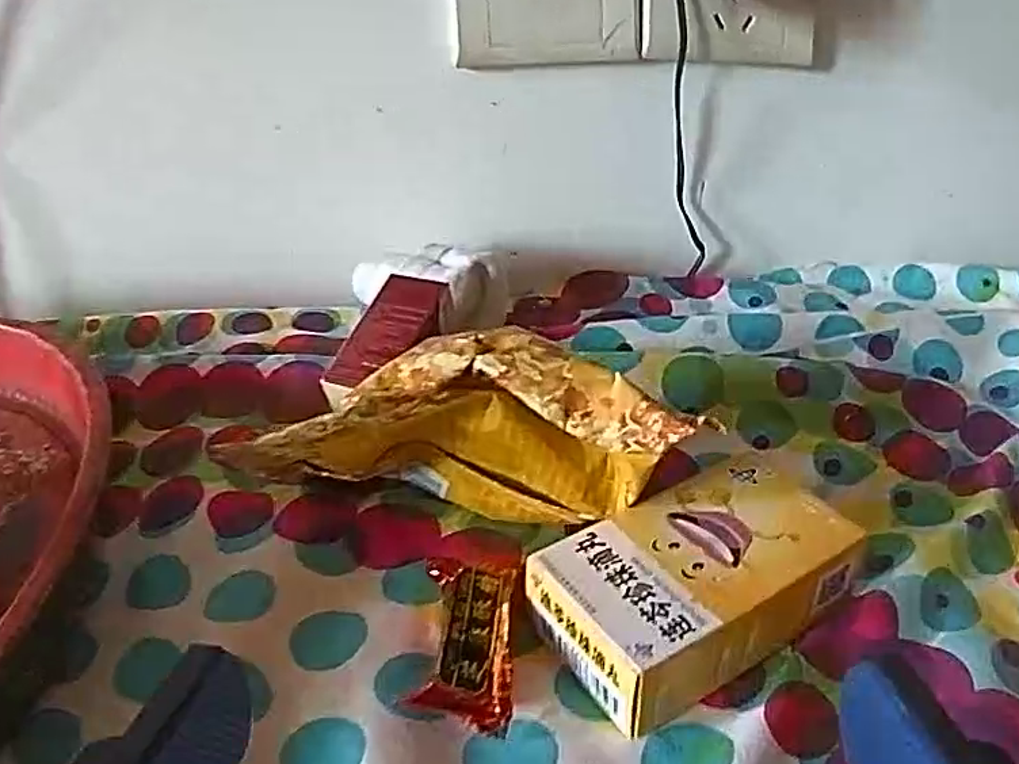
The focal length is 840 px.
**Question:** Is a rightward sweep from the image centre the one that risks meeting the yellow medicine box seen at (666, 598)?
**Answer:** Yes.

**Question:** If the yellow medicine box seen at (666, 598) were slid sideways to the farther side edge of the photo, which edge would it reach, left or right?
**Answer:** Left.

